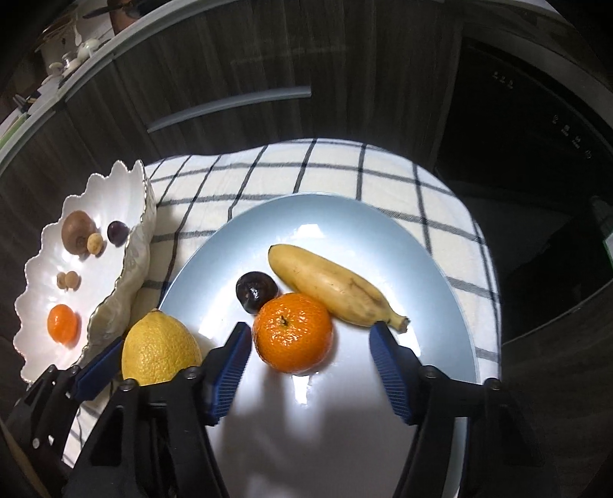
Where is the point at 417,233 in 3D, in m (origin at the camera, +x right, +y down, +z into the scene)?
(0.094, -0.026, 0.191)

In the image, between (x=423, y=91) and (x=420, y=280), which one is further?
(x=423, y=91)

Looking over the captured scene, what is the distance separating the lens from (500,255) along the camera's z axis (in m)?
0.439

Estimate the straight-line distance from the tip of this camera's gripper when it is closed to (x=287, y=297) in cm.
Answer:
2.3

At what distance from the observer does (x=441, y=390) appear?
0.062 m

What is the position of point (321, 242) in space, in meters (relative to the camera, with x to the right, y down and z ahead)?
(0.009, -0.017, 0.187)

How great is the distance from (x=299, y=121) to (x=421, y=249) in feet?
2.122

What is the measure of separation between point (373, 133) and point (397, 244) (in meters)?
0.638

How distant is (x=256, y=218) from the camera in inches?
7.47

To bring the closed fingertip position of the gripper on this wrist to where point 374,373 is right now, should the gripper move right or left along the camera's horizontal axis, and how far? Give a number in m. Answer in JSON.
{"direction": "right", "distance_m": 0.040}

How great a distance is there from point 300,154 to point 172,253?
0.181m

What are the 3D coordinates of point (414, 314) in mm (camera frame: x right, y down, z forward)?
(71, 35, 147)

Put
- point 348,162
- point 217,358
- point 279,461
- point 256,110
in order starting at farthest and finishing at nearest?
point 256,110
point 348,162
point 279,461
point 217,358

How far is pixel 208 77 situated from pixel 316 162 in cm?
56.7

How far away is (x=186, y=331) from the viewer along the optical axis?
0.125 m

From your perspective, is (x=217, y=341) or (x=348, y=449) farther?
(x=217, y=341)

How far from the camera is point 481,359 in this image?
0.433 ft

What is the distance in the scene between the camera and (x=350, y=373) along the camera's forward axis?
5.47 inches

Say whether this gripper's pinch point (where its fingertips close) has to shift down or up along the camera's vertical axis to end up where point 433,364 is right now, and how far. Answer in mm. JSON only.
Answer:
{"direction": "down", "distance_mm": 29}

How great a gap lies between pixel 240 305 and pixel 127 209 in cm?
21.7

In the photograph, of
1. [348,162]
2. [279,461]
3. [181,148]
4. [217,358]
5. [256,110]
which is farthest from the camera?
[181,148]

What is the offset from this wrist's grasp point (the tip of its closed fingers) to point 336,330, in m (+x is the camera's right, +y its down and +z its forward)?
(0.016, 0.008, 0.025)

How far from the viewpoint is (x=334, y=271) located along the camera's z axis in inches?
5.81

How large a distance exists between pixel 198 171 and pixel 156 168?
11.0 centimetres

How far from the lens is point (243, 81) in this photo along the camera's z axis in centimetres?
50.5

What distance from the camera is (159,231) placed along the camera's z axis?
22.6 cm

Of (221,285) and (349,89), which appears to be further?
(349,89)
